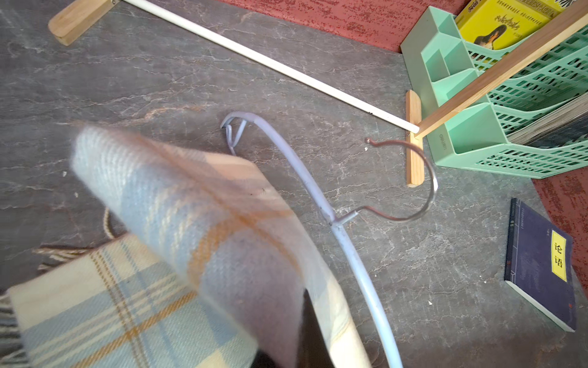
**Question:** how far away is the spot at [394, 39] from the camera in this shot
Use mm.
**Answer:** 522 mm

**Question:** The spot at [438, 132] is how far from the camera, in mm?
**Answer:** 412 mm

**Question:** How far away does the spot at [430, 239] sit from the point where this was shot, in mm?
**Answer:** 349 mm

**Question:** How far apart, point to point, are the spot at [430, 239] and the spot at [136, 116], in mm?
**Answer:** 488 mm

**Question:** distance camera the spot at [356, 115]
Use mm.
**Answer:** 403 mm

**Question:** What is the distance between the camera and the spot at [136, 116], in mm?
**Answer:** 284 mm

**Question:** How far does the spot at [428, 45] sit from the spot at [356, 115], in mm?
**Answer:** 239 mm

